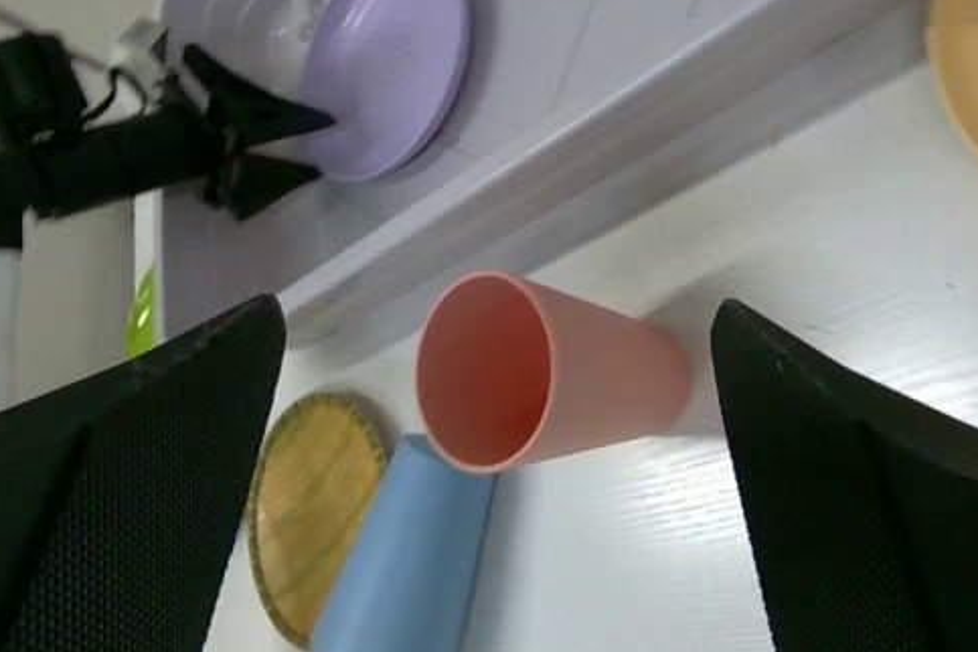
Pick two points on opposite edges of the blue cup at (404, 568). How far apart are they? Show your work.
Actual size ≈ 7.4 cm
Endpoints: (354, 545), (470, 598)
Size in pixels = sqrt((470 - 354)^2 + (598 - 545)^2) = 128 px
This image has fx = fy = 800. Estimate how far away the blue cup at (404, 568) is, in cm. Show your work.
Distance = focal length * actual size / size in pixels = 800 * 7.4 / 128 = 46.2 cm
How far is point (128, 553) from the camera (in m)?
0.092
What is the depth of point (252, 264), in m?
0.664
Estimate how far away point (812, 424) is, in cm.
9.6
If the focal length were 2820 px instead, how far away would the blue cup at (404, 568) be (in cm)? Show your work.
Distance = focal length * actual size / size in pixels = 2820 * 7.4 / 128 = 163.0 cm
